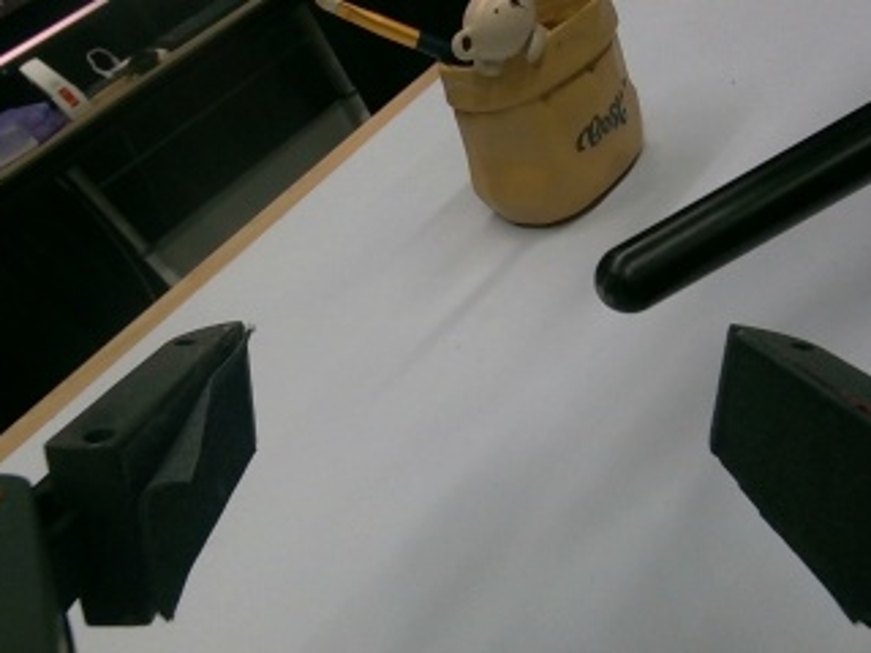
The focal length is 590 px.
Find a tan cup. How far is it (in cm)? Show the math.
Pixel: (548, 121)
Edges: (464, 137), (631, 87)
Span in pixels = √((631 − 464)² + (137 − 87)²) = 174 px
Actual span ≈ 7.4 cm
Distance = focal length × actual span / span in pixels = 590 × 7.4 / 174 = 25.1 cm
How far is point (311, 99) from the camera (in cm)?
172.2
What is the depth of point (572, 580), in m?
0.155
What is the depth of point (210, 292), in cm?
40.0
